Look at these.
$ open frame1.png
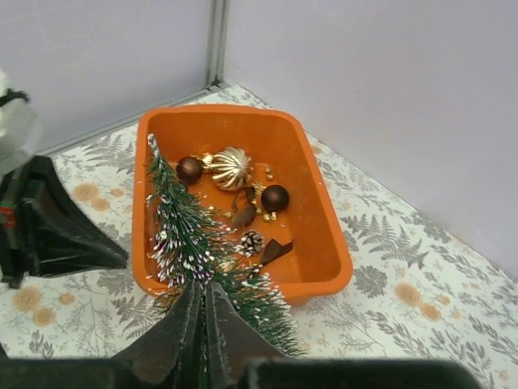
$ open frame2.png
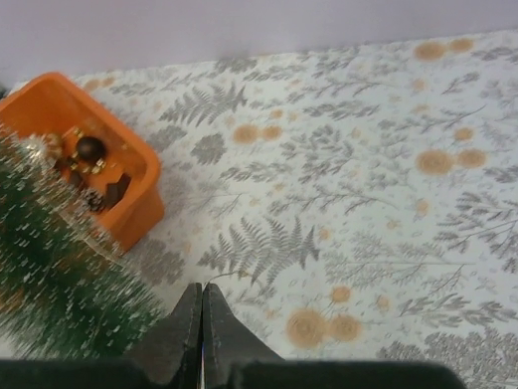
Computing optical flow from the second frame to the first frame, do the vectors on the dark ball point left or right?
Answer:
Right
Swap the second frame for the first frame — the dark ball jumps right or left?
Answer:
Right
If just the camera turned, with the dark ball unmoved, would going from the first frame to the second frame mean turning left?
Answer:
No
